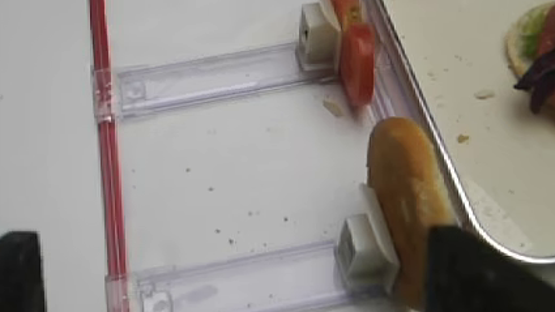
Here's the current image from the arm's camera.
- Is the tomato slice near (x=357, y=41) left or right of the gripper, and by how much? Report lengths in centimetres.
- 7.1 cm right
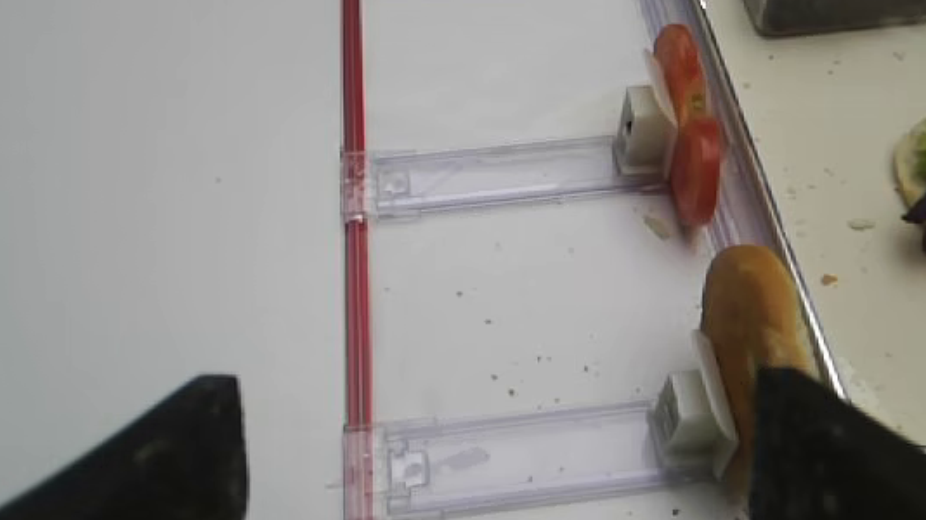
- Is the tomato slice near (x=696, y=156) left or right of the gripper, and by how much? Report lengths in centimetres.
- 8.5 cm right
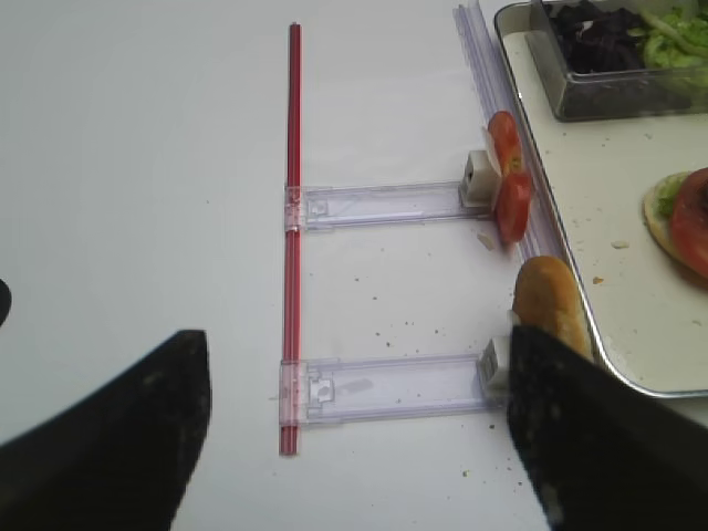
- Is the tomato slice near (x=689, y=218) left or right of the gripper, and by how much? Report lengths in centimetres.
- 21.9 cm right
